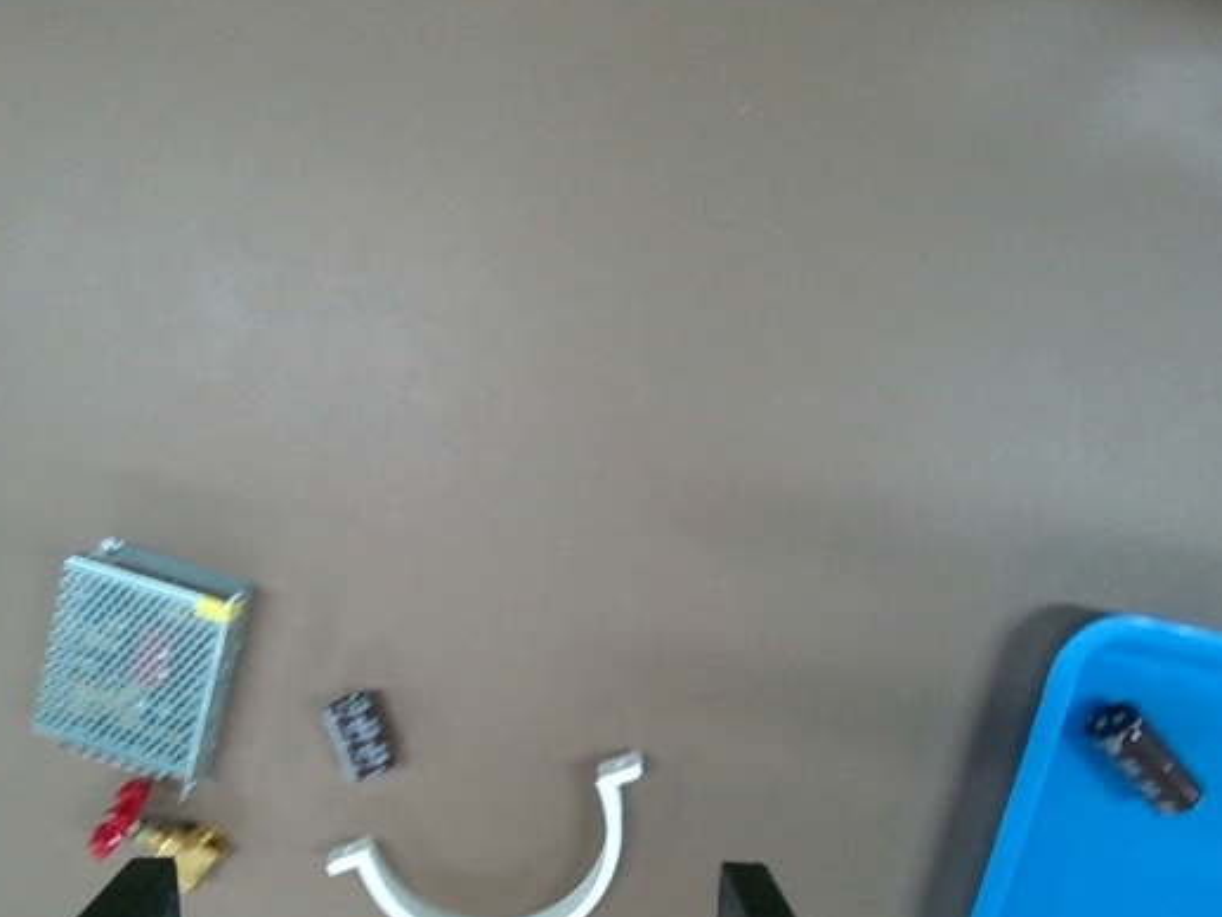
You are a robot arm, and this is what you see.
Query: Give your best guess for how wide the perforated metal box at <145, 644> is.
Result: Something like 106 millimetres.
Query: Give me the range from the camera to the perforated metal box at <145, 644>.
Result: Approximately 527 millimetres.
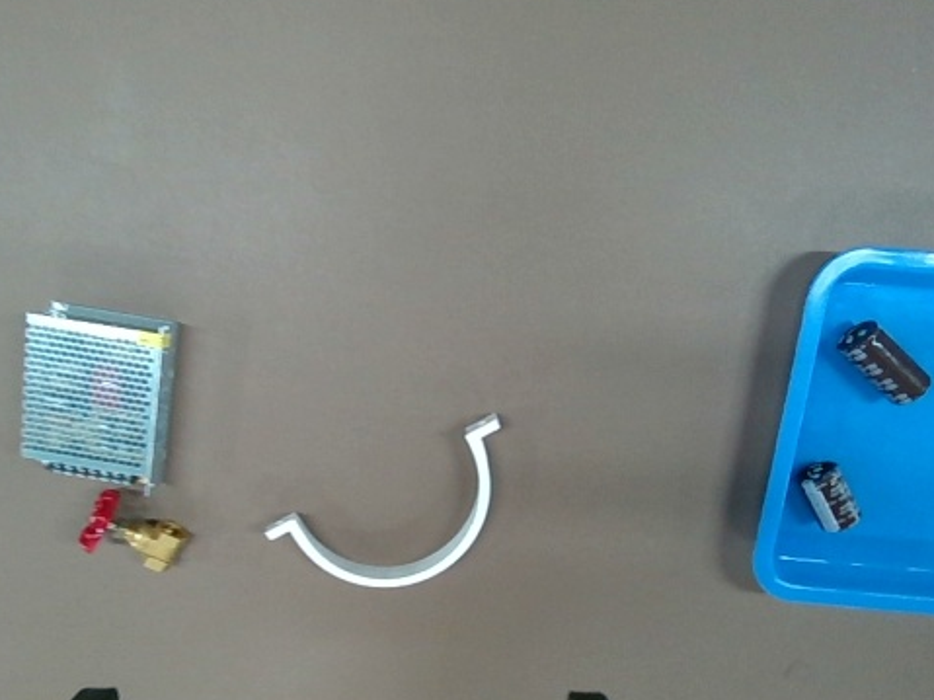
Query: Give me the range from the camera to the white curved clip at <377, 576>.
Result: Approximately 601 millimetres.
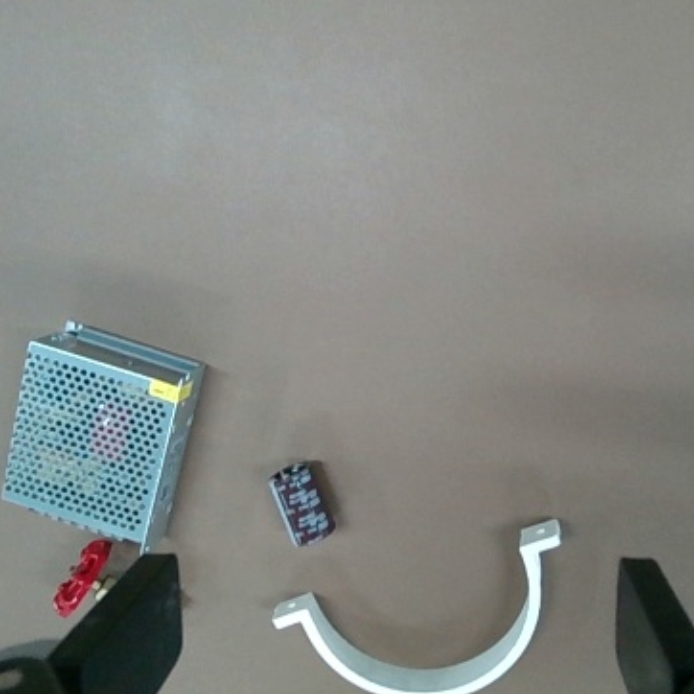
Query: Give me the range from the camera to the perforated metal box at <108, 399>.
Result: Approximately 457 millimetres.
